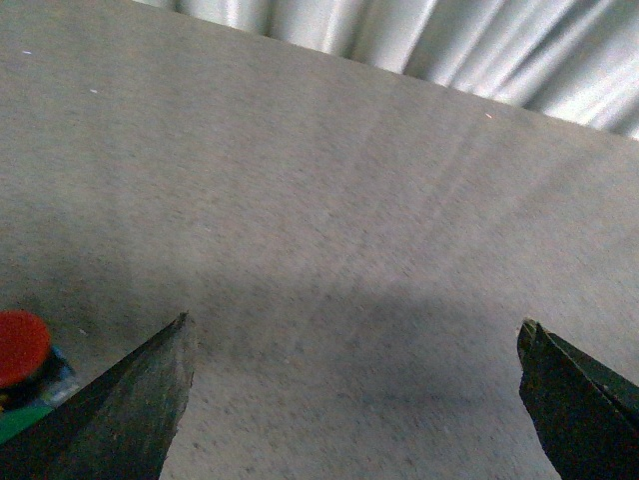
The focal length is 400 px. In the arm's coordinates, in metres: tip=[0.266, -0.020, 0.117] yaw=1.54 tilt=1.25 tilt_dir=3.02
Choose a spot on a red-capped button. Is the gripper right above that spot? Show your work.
Red-capped button: pixel (20, 345)
Where the gripper would land: (240, 473)
Gap right in the picture: about -0.101 m
Gap up in the picture: about 0.017 m
Picture right, in the arm's axes = (cos(yaw), sin(yaw)) = (cos(1.54), sin(1.54)) = (0.031, 1.000)
Picture up, in the arm's axes = (-sin(yaw), cos(yaw)) = (-1.000, 0.031)
Move = gap right * picture right + gap up * picture up = -0.101 * (0.031, 1.000) + 0.017 * (-1.000, 0.031) = (-0.020, -0.100) m
Goal = tip + move = (0.266, -0.020) + (-0.020, -0.100) = (0.246, -0.120) m
Distance to move = sqrt((-0.020)^2 + (-0.100)^2) = 0.102 m
Lined up (within 0.02 m)? 0.102 >= 0.02, so no
